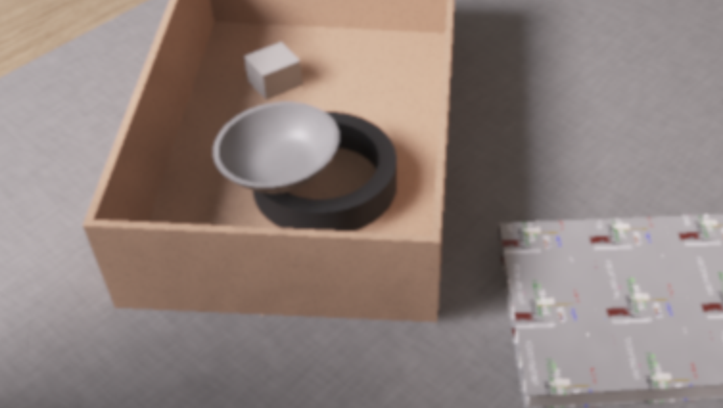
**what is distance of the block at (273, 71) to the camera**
28.5 inches

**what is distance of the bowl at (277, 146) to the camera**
25.9 inches

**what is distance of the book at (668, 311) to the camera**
22.2 inches

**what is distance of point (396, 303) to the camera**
22.8 inches

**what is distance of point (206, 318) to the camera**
23.6 inches

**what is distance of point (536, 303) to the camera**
22.6 inches

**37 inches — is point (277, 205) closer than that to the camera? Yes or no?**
yes

